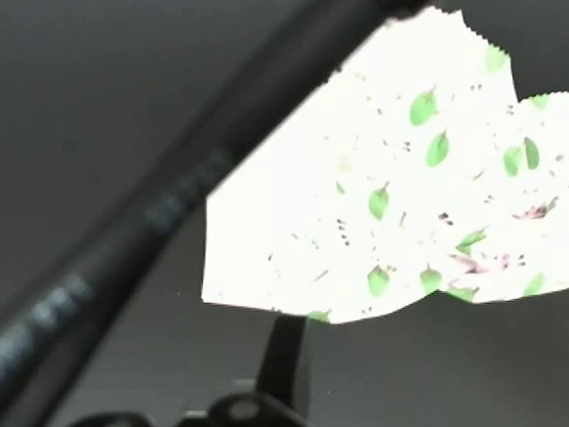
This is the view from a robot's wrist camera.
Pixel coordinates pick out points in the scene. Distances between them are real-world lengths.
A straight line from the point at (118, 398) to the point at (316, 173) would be twenty centimetres long.
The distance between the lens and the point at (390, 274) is thirty-seven centimetres.
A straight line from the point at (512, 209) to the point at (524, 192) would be one centimetre long.
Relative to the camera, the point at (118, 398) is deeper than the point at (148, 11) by eleven centimetres.
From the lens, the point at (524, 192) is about thirty-five centimetres away.
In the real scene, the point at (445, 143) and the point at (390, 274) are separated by seven centimetres, point to point.
